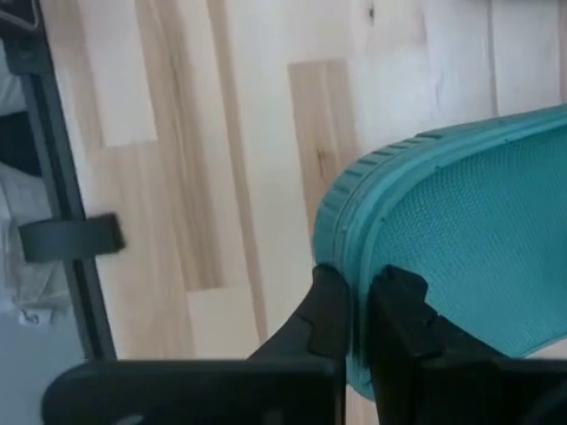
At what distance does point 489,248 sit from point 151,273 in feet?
0.688

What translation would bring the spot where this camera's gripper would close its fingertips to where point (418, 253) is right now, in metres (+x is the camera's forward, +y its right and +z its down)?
(0.018, 0.025, -0.006)

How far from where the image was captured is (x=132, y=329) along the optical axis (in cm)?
27.0

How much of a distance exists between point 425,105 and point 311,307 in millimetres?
209

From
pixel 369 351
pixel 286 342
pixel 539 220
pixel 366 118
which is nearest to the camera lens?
pixel 286 342

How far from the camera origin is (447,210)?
0.422ft

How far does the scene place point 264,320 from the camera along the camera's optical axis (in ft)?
0.873

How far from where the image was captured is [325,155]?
0.251m

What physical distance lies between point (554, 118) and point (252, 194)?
17.6cm

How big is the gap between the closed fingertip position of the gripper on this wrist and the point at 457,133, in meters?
0.055

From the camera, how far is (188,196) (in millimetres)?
258

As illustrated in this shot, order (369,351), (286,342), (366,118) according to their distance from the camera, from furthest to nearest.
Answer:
(366,118), (369,351), (286,342)

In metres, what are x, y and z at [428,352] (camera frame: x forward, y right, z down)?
(0.058, 0.023, 0.022)

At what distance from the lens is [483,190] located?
133 millimetres

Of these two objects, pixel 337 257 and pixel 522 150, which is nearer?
pixel 337 257

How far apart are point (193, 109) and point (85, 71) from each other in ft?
0.229

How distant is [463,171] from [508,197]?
0.027 m

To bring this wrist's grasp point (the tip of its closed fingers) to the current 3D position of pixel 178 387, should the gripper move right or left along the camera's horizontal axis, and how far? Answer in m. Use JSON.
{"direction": "left", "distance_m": 0.030}

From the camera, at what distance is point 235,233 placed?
259 mm

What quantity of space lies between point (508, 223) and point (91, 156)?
0.796 ft

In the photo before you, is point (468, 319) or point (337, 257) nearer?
point (337, 257)

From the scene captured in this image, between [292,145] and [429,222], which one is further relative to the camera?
[292,145]

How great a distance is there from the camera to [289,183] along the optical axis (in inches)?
10.00

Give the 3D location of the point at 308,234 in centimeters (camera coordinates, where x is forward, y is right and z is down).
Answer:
(25.8, 1.8, 1.5)

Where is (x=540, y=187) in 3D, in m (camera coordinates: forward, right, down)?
(0.143, 0.102, -0.010)

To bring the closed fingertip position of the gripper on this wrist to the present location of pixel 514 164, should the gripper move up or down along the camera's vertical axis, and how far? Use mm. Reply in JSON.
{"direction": "up", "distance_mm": 37}

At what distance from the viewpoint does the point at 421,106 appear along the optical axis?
0.245m
